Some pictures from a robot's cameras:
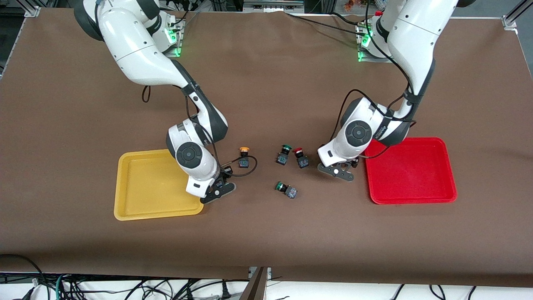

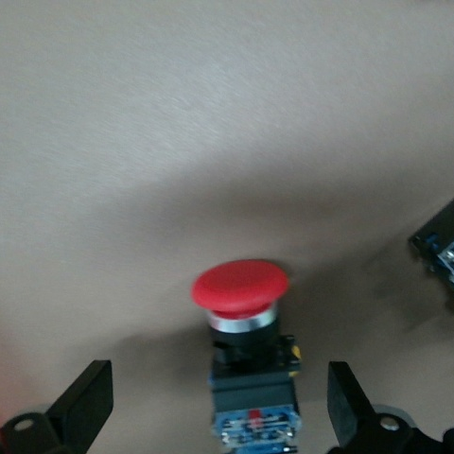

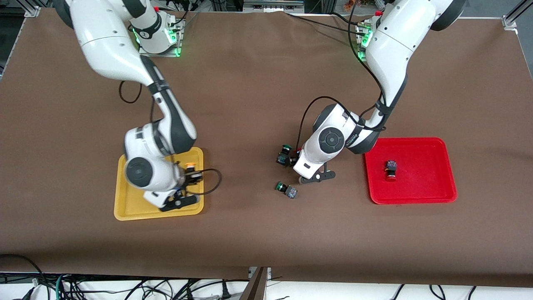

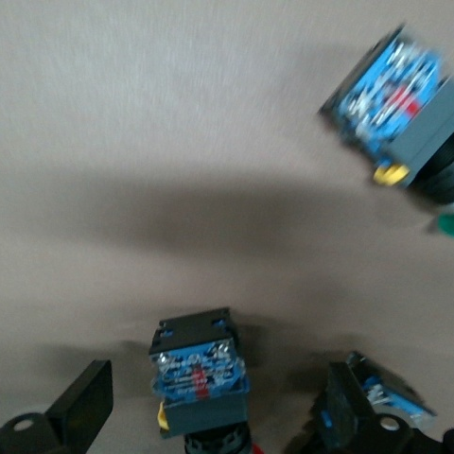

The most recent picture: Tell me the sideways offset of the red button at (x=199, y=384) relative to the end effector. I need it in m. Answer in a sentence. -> The lateral move that lines the hand up with the red button at (x=199, y=384) is 0.008 m to the left.
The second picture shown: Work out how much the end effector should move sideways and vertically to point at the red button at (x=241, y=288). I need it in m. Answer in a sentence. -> In the wrist camera view, aligning the jaws with the red button at (x=241, y=288) takes a move of 0.009 m to the right and 0.041 m up.
